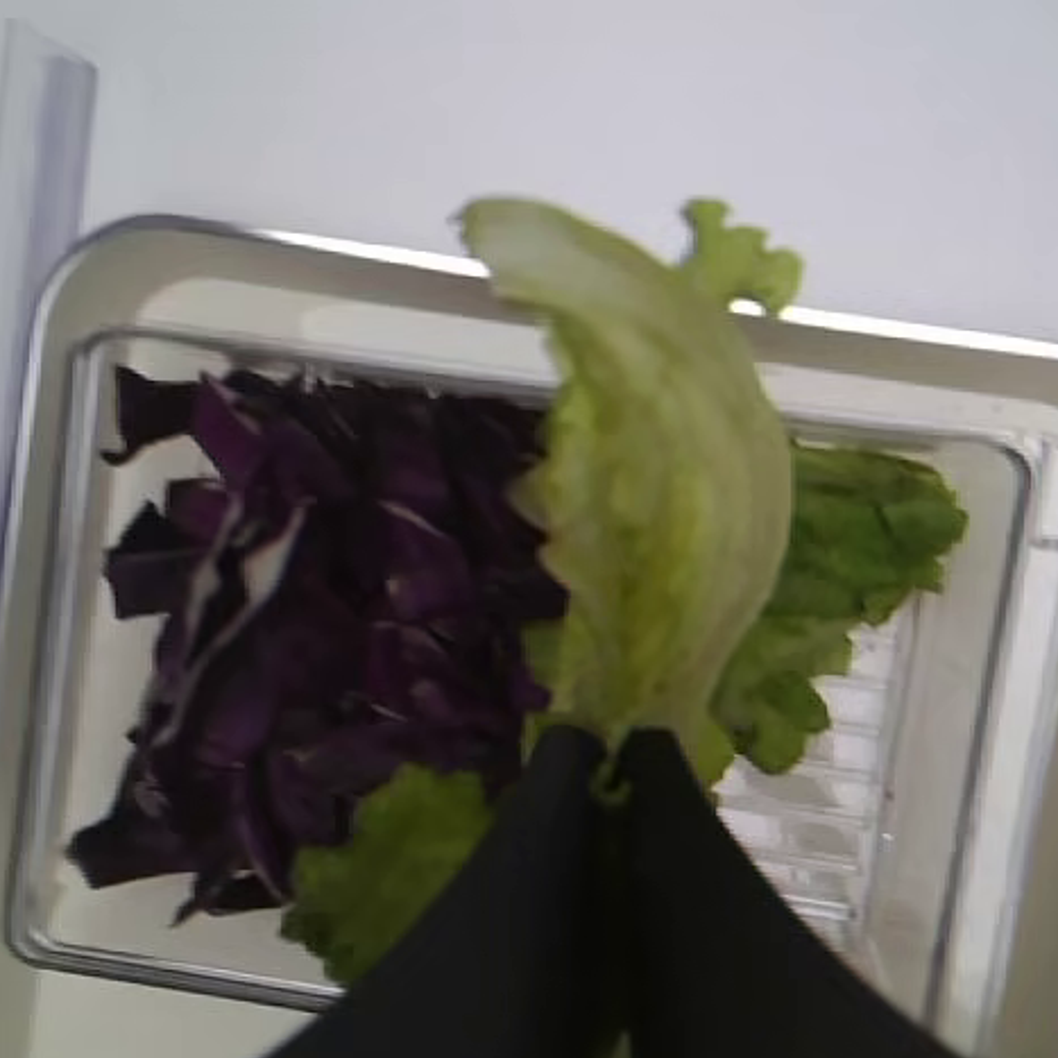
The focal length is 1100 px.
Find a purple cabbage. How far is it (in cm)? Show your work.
Location: (343, 587)
Endpoints: (305, 843), (347, 383)
Apparent size = sqrt((347 - 305)**2 + (843 - 383)**2) = 462 px
True size ~ 10.5 cm
Distance from the camera = focal length * true size / apparent size = 1100 * 10.5 / 462 = 25.0 cm
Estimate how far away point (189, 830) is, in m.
0.24
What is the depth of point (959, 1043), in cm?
21.5
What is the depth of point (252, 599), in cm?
22.2
